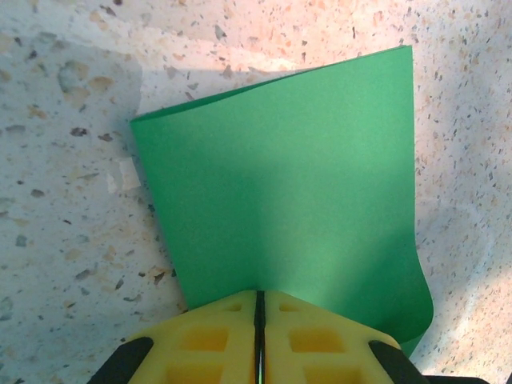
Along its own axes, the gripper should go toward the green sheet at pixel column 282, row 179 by 0.6 centimeters right and 3.7 centimeters up.
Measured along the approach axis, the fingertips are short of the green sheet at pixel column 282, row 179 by 1.1 centimeters.
